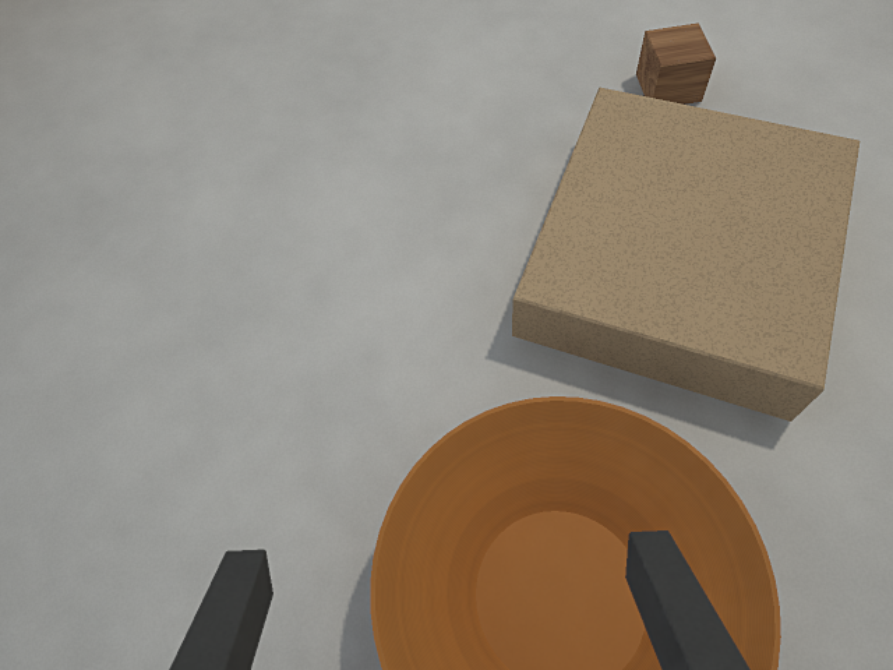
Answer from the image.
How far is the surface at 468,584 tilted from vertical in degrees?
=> About 44°.
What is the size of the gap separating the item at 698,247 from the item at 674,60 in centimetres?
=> About 2 cm.
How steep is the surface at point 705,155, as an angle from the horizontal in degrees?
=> About 0°.
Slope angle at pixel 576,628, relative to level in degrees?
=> About 0°.
